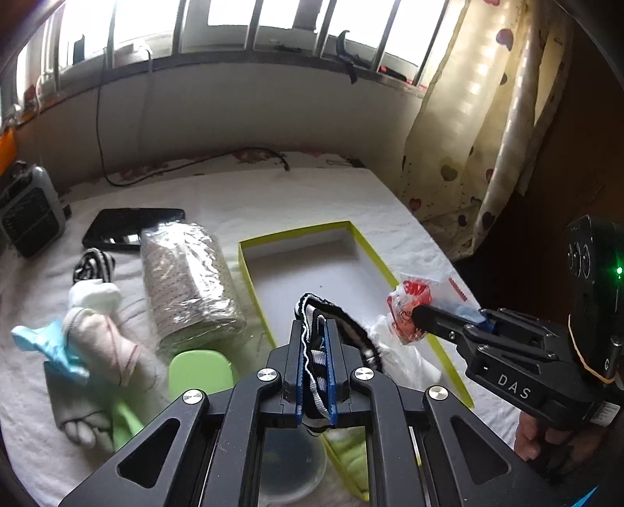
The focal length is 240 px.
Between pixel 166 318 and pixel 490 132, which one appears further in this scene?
pixel 490 132

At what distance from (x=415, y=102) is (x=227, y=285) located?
62.2 cm

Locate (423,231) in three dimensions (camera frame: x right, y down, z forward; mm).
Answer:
(200, -60, 393)

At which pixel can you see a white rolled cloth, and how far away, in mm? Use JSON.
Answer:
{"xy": [406, 359], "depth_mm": 209}

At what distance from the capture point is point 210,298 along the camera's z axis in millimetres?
172

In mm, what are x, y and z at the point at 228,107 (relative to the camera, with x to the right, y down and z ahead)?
(-159, -305, 372)

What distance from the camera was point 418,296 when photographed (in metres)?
0.15

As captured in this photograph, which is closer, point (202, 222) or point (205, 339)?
point (205, 339)

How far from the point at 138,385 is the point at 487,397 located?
404mm

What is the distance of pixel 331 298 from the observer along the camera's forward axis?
26.6cm

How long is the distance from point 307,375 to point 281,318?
15.5cm

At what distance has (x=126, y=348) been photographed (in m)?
0.15

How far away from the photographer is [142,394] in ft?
0.52

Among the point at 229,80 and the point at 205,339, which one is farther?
the point at 229,80

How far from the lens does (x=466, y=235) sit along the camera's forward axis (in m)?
0.61

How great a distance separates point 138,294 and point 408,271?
1.143ft

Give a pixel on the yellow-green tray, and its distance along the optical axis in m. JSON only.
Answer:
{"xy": [375, 258], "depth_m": 0.284}

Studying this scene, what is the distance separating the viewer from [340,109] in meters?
0.45

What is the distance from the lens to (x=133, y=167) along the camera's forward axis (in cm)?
35.9

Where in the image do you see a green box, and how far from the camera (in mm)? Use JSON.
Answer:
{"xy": [199, 373], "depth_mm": 140}

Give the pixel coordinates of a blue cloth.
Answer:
[51,347]
